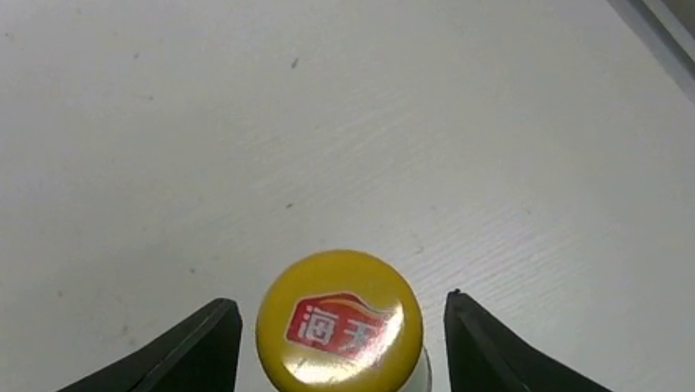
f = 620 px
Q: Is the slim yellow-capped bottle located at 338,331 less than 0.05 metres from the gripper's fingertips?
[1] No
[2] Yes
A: 2
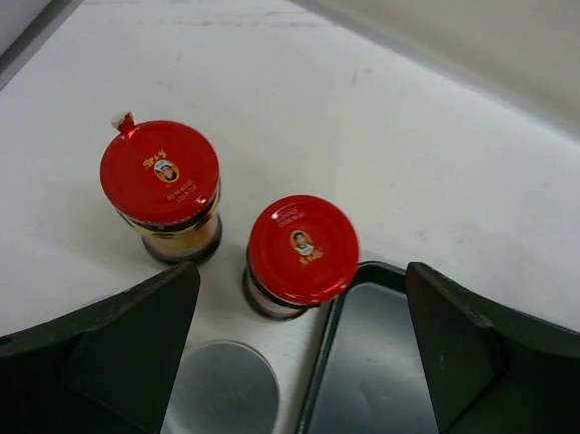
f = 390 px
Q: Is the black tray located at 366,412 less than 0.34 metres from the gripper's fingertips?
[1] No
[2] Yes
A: 2
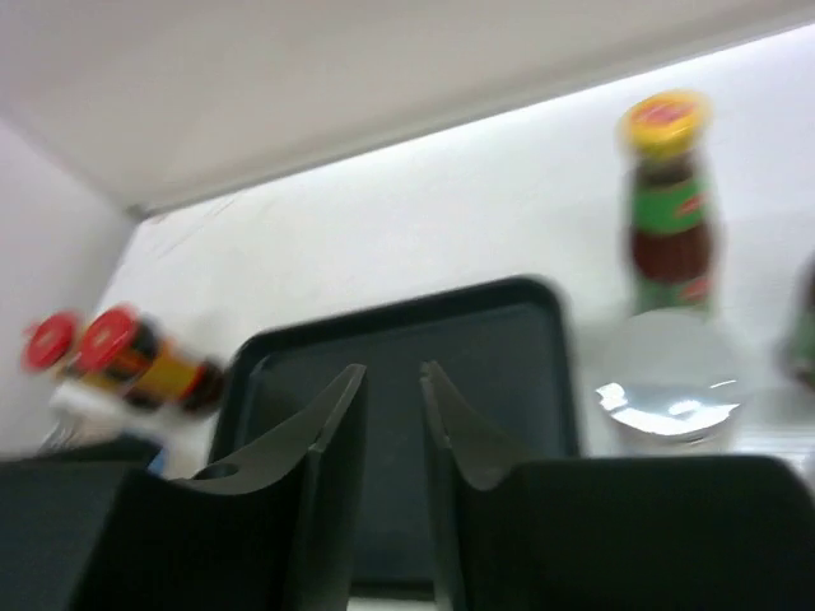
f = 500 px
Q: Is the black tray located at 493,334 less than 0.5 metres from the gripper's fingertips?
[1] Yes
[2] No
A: 1
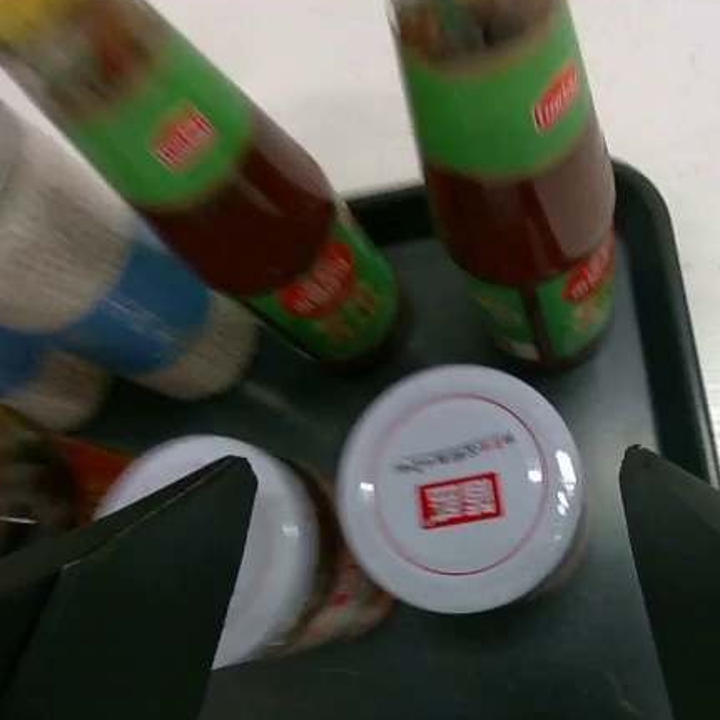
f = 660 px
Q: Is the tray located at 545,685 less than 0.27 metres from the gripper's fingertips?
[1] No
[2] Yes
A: 2
